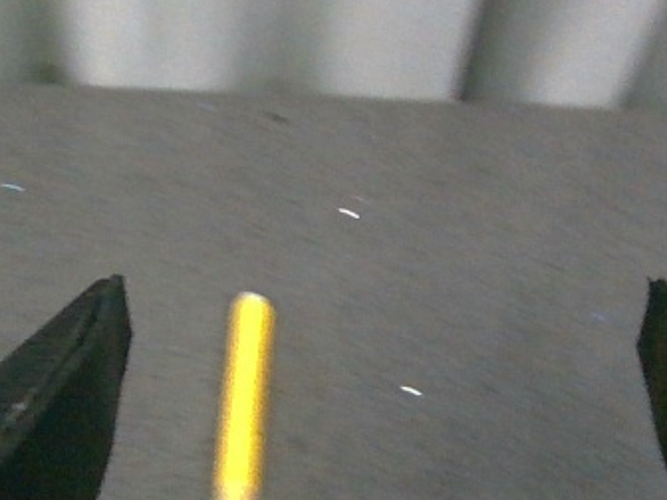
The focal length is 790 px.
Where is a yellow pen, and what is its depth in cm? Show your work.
Position in the image: (243, 461)
Endpoints: (215, 439), (264, 443)
Span in the image = √((264 - 215)² + (443 - 439)²) = 49 px
Real span ≈ 2.1 cm
Depth = focal length × real span / span in the image = 790 × 2.1 / 49 = 33.9 cm
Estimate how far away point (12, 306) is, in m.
0.37
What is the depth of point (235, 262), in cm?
41.6
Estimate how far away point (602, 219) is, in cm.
49.1
